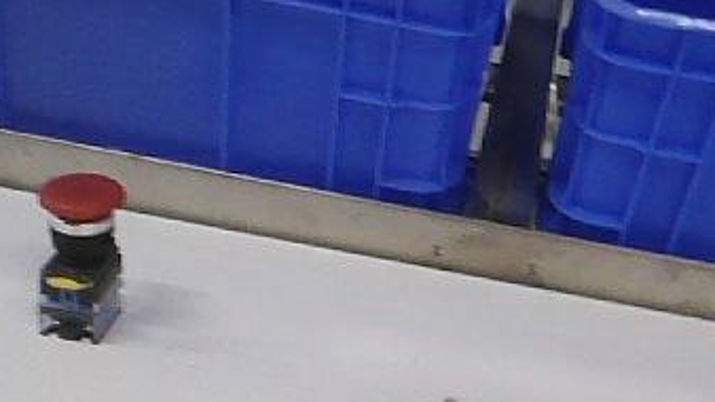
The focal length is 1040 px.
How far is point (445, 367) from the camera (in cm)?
53.5
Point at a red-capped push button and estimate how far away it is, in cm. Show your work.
Pixel: (81, 197)
Opposite edges: (41, 198), (125, 198)
Size in pixels = 125 - 41 = 84 px
Real size ~ 3.7 cm
Distance from the camera = focal length * real size / size in pixels = 1040 * 3.7 / 84 = 45.8 cm
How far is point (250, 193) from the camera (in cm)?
61.4
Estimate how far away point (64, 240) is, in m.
0.49
